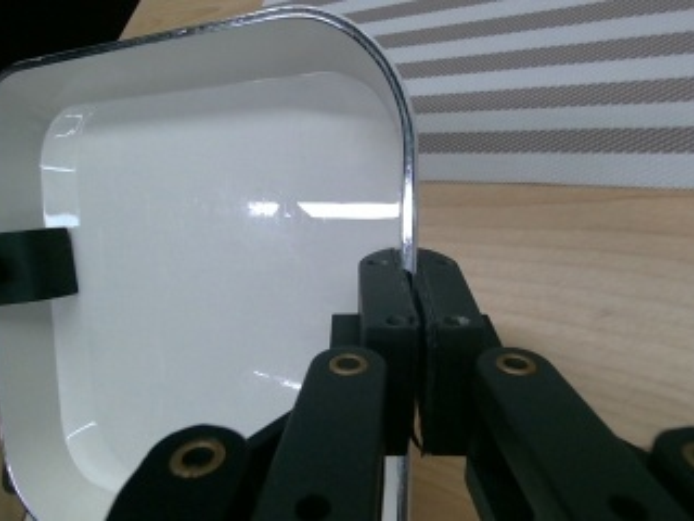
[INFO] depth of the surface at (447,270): 4 inches
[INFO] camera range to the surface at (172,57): 5 inches
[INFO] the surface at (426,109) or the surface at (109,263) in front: The surface at (109,263)
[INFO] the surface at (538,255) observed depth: 7 inches
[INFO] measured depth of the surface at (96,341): 7 inches
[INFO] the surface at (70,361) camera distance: 7 inches
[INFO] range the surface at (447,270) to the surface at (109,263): 5 inches
